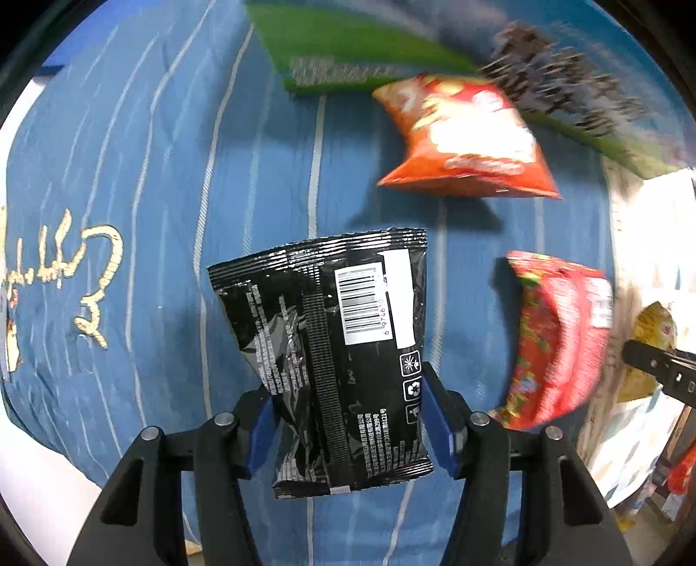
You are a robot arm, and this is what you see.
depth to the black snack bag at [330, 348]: 9.2 cm
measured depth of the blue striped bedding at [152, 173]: 12.0 cm
